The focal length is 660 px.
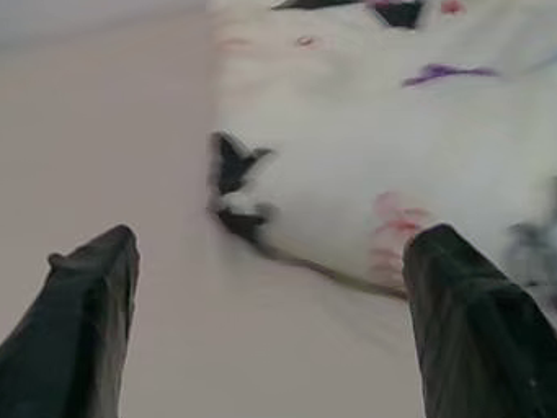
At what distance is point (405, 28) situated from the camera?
0.795 meters

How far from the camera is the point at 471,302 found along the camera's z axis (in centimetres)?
8.2

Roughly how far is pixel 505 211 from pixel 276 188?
7.15 inches

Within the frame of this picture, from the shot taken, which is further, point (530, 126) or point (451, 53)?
point (451, 53)

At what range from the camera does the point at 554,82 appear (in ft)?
1.708

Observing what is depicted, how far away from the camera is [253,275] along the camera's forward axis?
588mm

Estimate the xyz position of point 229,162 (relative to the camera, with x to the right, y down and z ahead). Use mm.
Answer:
(-49, -46, 652)

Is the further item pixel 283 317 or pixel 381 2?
pixel 381 2

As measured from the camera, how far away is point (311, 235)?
21.53 inches

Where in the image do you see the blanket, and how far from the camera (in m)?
(502, 100), 0.533 m

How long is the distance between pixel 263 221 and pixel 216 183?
0.092 m

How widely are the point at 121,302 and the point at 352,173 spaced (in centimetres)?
45.0

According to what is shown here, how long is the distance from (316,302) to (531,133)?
0.208m

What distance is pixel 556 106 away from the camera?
1.628 ft

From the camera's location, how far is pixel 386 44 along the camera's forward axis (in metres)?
0.769

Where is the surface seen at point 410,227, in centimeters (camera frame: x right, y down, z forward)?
(9.6, 1.3, 50.2)

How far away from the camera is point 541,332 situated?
7.8 cm

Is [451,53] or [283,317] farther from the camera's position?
[451,53]
